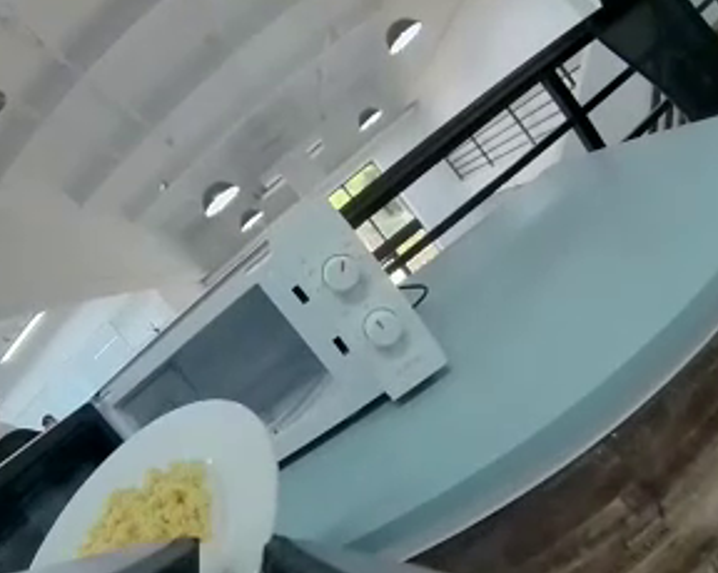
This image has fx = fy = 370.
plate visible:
True
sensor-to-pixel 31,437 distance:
74 cm
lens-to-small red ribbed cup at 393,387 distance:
No small red ribbed cup visible
